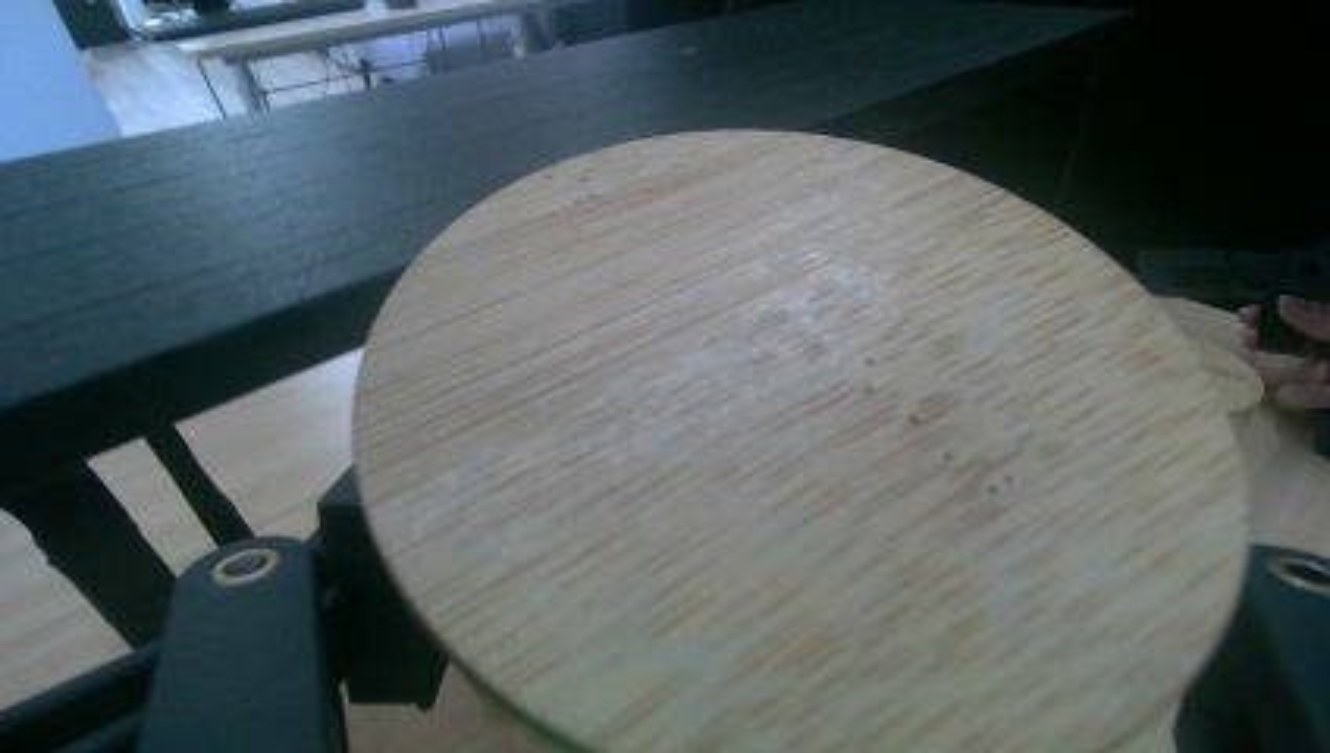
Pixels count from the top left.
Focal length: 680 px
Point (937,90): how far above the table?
0mm

